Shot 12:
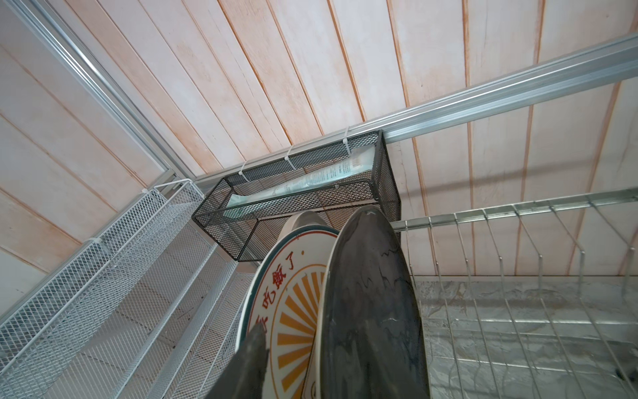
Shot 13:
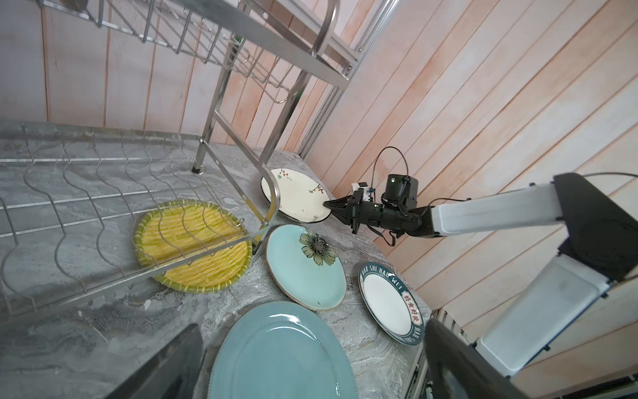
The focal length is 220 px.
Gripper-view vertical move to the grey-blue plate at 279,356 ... Down.
